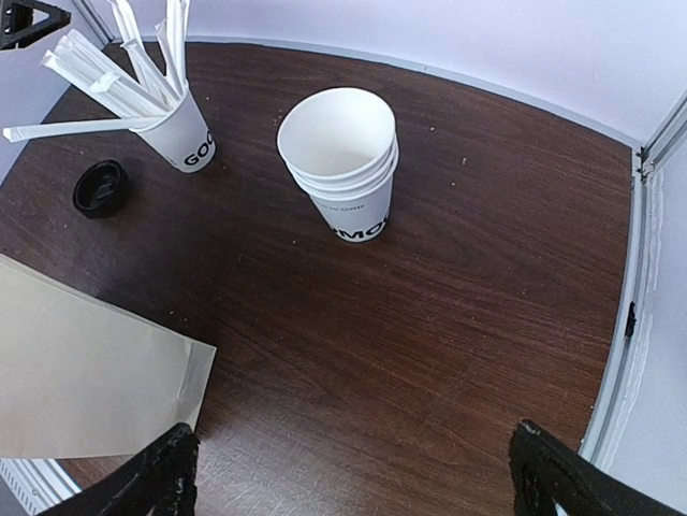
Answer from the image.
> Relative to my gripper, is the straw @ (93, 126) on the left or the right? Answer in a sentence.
With the gripper as reference, the straw @ (93, 126) sits to the left.
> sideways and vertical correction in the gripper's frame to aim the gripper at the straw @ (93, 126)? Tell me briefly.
Move 26.9 cm to the left and 9.0 cm up.
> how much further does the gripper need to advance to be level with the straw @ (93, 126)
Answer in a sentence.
The forward offset of the straw @ (93, 126) from the gripper's fingertips along the approach axis is 26.6 cm.
